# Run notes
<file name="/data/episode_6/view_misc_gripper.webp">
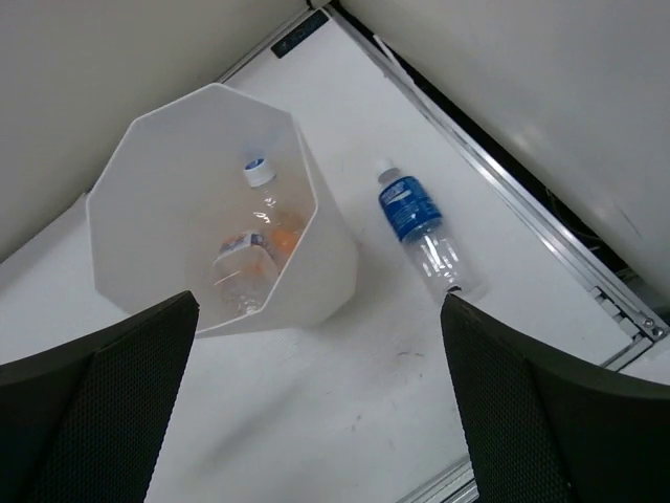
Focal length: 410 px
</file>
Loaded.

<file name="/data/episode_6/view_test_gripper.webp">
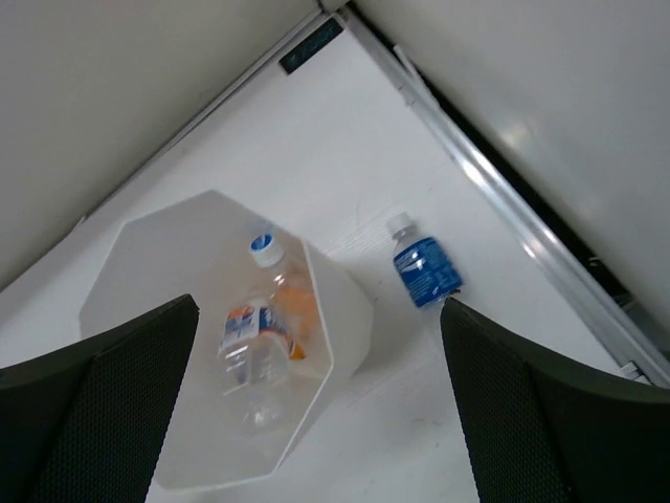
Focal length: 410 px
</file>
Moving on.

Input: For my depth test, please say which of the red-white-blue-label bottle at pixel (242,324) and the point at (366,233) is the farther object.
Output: The point at (366,233).
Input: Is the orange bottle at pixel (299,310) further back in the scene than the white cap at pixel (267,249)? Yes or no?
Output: yes
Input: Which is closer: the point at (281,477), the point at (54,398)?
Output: The point at (54,398) is in front.
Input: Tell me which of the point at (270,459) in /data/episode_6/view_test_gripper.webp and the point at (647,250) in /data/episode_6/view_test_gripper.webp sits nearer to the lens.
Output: The point at (270,459) in /data/episode_6/view_test_gripper.webp is closer.
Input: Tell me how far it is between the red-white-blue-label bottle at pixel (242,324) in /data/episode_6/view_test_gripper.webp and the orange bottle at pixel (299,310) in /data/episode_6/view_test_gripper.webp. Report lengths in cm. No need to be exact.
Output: roughly 11 centimetres
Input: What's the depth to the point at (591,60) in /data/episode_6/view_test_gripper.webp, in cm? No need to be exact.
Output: It's roughly 31 centimetres from the lens.
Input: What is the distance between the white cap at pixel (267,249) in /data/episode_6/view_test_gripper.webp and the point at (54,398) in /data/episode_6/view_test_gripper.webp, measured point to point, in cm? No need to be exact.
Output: My estimate is 33 centimetres.
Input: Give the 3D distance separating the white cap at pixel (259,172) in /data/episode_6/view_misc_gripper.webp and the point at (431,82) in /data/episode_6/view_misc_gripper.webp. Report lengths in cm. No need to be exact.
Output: Somewhere around 37 centimetres.
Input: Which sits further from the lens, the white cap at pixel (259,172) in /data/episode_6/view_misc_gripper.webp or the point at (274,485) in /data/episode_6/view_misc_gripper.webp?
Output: The point at (274,485) in /data/episode_6/view_misc_gripper.webp is further.
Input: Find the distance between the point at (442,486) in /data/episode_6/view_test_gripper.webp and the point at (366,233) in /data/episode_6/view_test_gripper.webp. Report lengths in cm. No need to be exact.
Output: 33 centimetres
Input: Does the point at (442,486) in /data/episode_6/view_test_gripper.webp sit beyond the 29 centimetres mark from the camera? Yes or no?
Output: yes
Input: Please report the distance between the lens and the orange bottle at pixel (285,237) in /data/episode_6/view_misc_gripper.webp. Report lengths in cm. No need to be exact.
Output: Around 51 centimetres.
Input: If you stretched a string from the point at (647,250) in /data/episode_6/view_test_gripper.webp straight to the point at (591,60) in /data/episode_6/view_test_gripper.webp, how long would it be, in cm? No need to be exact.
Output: About 21 centimetres.
